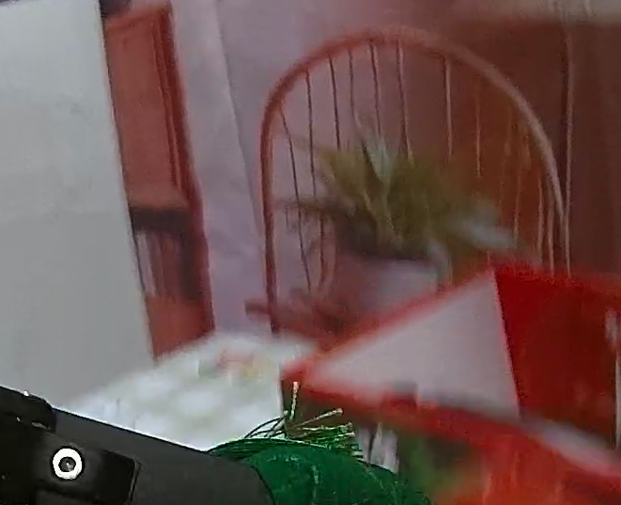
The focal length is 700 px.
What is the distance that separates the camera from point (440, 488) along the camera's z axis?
0.28 m

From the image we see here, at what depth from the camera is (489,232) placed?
0.68m

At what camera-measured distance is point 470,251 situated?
69.8 centimetres

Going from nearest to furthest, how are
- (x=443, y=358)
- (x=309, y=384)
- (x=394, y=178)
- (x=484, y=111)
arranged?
(x=309, y=384), (x=443, y=358), (x=484, y=111), (x=394, y=178)

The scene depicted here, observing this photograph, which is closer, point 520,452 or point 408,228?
point 520,452

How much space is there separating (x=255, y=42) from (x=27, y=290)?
638 mm

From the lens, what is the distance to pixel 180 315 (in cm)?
108.9

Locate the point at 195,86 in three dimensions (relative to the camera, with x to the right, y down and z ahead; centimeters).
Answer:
(-15.1, -22.7, 92.6)

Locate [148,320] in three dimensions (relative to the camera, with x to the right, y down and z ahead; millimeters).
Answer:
(-277, 112, 1178)

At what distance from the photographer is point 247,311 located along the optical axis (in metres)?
0.97

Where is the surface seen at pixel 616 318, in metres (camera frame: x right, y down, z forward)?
(0.203, 0.036, 0.433)

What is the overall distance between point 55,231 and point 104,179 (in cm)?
12.6

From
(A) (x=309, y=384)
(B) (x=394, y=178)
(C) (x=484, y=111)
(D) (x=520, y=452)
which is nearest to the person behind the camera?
(D) (x=520, y=452)

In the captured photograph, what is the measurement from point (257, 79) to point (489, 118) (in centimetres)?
31.4

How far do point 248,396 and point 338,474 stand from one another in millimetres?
484

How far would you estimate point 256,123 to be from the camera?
2.843 feet

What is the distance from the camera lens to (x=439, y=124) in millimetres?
686

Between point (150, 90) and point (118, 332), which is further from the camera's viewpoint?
point (118, 332)

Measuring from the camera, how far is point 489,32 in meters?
0.62

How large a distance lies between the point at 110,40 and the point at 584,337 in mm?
853

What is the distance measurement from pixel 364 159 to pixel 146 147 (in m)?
0.41

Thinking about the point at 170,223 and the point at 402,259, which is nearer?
the point at 402,259

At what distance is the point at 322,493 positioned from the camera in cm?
12.6
